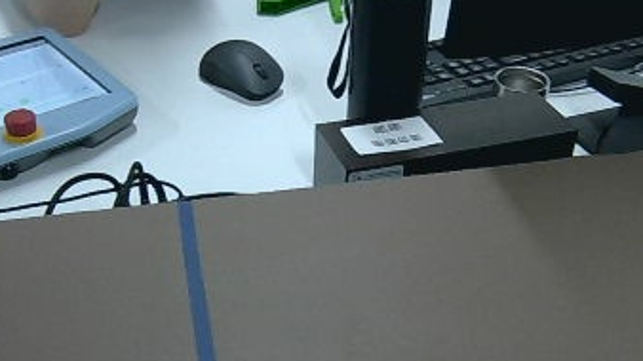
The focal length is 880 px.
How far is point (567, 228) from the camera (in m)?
0.61
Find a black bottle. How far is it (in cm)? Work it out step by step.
Position in the image: (389, 10)
Endpoints: (352, 16), (428, 18)
Size in pixels = sqrt((428 - 352)^2 + (18 - 16)^2) = 76 px
Physical size ≈ 6.1 cm
Distance from the camera = focal length * physical size / size in pixels = 880 * 6.1 / 76 = 70.6 cm
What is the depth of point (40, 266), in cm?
53.1
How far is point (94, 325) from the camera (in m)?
0.48
